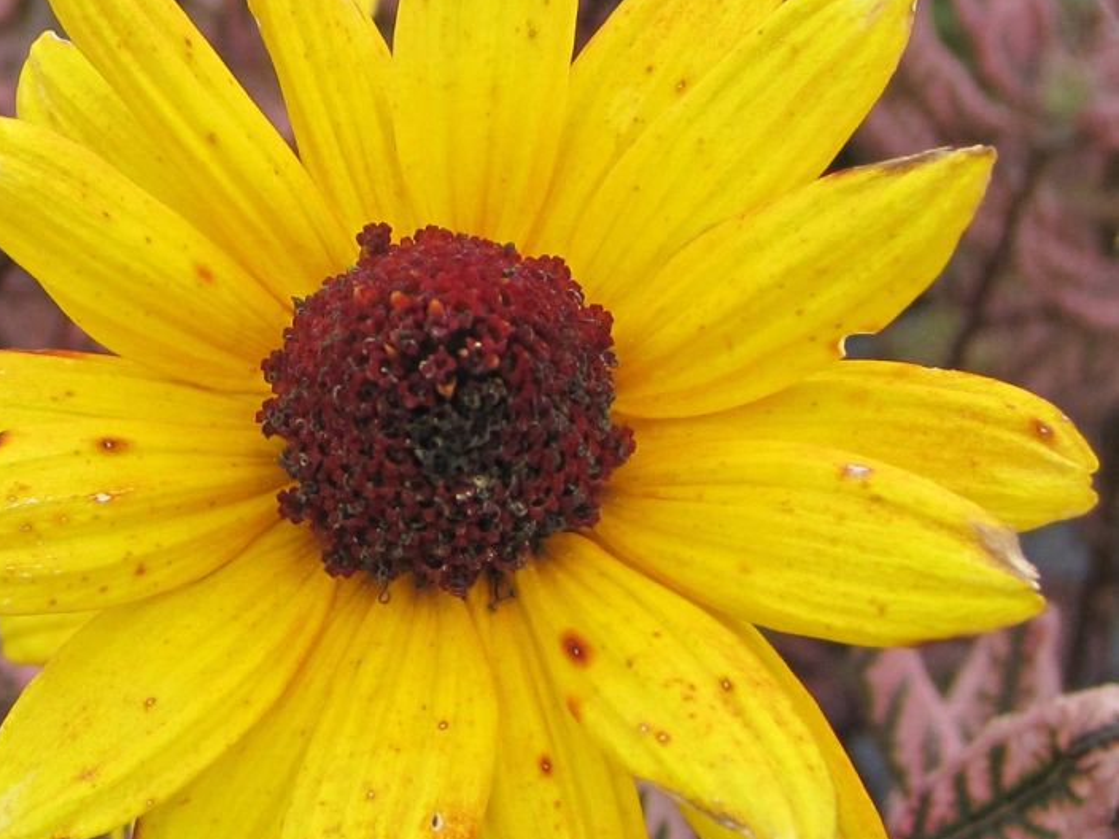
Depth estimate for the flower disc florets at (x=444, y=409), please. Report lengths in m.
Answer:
0.129
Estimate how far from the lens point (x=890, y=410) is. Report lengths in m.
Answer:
0.128
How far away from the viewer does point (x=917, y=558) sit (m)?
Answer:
0.120
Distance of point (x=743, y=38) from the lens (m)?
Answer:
0.129
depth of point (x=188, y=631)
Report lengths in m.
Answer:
0.128
